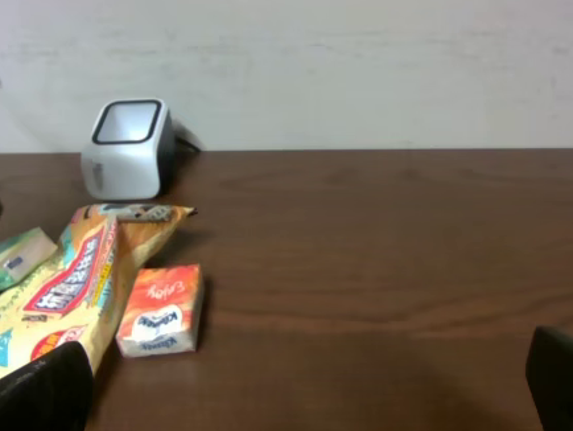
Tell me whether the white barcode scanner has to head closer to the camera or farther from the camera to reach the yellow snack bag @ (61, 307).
closer
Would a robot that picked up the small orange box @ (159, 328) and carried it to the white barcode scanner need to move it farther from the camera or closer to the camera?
farther
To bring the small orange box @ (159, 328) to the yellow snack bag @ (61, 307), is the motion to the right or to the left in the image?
left
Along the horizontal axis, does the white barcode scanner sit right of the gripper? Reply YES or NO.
NO
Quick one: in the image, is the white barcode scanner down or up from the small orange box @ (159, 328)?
up
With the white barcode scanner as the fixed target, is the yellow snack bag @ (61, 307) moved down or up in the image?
up
